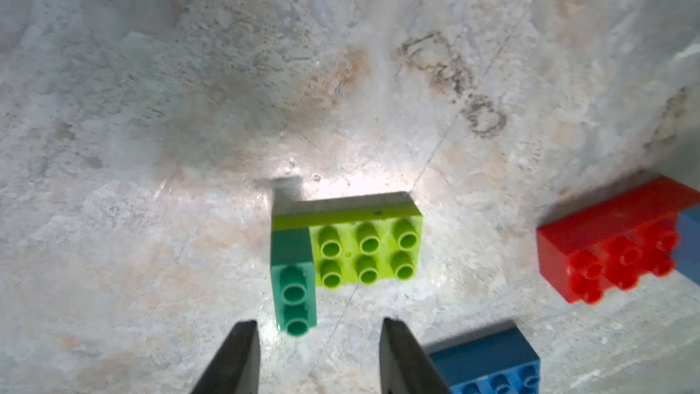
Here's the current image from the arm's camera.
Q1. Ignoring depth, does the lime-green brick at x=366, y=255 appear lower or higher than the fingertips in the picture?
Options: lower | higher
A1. higher

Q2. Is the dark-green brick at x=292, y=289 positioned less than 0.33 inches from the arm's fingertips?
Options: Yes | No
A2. No

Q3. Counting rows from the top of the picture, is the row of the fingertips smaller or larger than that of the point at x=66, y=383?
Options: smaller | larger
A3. smaller

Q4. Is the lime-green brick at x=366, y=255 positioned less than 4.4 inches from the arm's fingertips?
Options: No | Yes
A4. Yes

